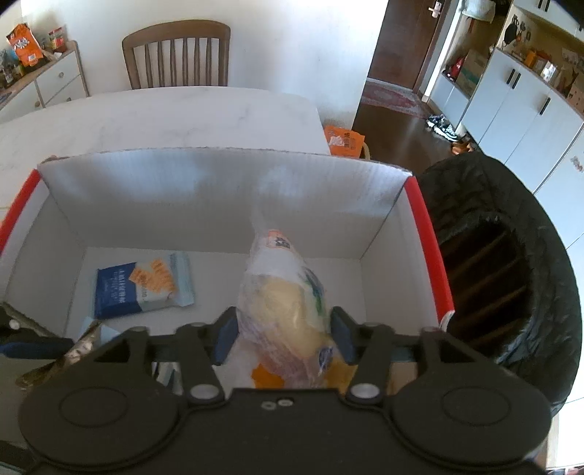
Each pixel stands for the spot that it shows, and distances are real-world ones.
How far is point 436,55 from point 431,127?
2.935 ft

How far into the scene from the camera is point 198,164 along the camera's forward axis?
15.4cm

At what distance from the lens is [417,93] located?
2335 mm

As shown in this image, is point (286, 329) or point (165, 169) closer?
point (286, 329)

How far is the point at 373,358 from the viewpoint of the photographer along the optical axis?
0.240 feet

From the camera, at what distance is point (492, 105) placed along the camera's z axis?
137.1 cm

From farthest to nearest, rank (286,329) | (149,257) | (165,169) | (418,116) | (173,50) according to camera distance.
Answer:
1. (418,116)
2. (173,50)
3. (149,257)
4. (165,169)
5. (286,329)

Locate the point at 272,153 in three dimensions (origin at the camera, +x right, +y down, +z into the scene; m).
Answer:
(-0.008, -0.056, 0.151)

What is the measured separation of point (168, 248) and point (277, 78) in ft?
3.367

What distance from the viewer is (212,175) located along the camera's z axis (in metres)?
0.163

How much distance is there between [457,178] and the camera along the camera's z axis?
41.0cm

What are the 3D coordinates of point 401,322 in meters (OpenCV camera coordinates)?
(0.072, 0.045, 0.156)

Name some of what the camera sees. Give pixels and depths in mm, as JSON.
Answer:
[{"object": "yellow bun", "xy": [285, 300], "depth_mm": 115}, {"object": "orange packet", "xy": [343, 141], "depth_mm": 1099}, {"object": "bag liner", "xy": [511, 263], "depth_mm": 359}, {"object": "white marble table", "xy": [164, 117], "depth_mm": 348}, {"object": "wooden chair", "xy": [175, 55], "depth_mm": 823}]

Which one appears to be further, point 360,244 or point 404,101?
point 404,101

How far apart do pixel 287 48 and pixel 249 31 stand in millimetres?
164

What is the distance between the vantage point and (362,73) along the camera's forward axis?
931mm

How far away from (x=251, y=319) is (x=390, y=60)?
2.983 m

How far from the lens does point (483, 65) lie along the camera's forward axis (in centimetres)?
133.4
